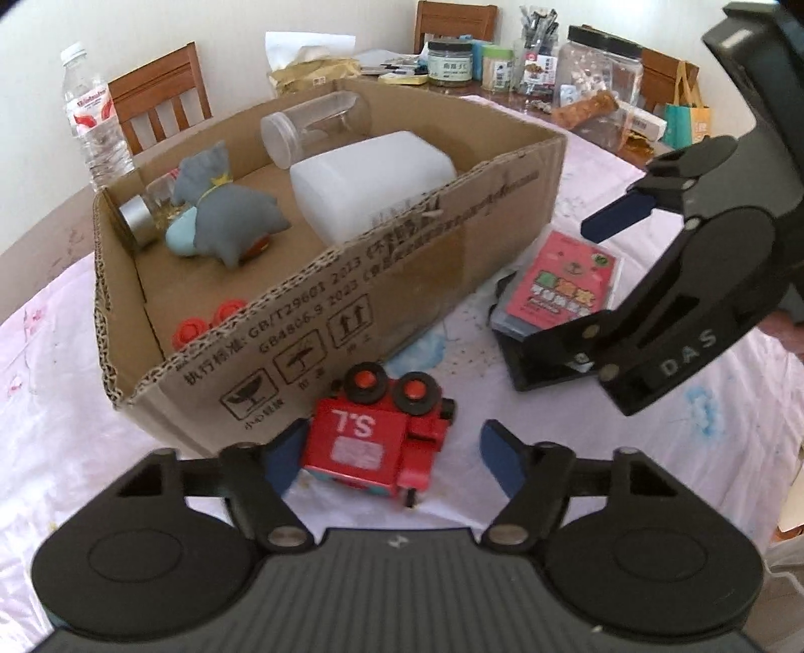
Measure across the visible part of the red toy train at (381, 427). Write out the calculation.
True span ≈ 5.0 cm
Opposite edges: (316, 406), (441, 448)
Apparent span = sqrt((441 - 316)^2 + (448 - 406)^2) = 132 px
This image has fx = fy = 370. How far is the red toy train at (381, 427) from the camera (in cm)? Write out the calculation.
Depth = focal length * true span / apparent span = 370 * 5.0 / 132 = 14.0 cm
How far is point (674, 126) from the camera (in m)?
0.592
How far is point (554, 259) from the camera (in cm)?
19.4
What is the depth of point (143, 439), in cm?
15.8
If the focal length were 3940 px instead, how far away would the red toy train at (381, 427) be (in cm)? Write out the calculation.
Depth = focal length * true span / apparent span = 3940 * 5.0 / 132 = 149.2 cm
